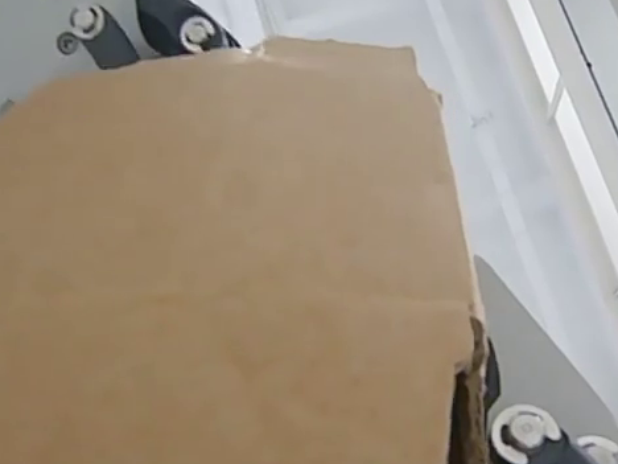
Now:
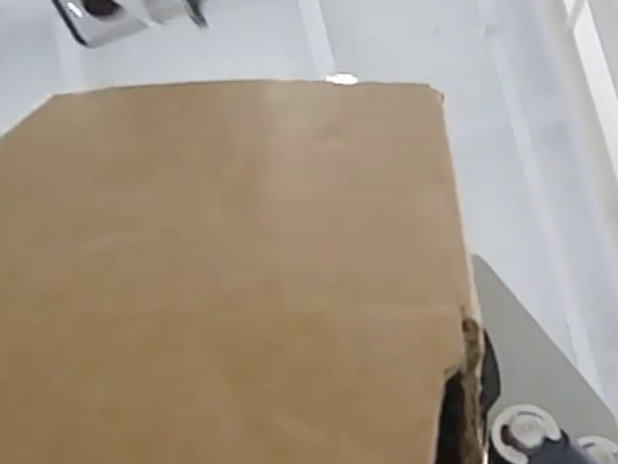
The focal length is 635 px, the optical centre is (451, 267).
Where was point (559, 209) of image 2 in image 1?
[556, 289]
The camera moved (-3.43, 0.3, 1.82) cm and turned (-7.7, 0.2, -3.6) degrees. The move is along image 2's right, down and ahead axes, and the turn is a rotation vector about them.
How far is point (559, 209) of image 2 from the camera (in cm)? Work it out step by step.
Same point in image 1: (556, 289)
Lens distortion: small
With the camera's turn undone = (556, 289) rotated by (7.7, -0.2, 3.6) degrees = (555, 210)
Shift in x = 555 - 559 = -4 px, too small to triangulate
Depth by eye ≈ 674.9 cm
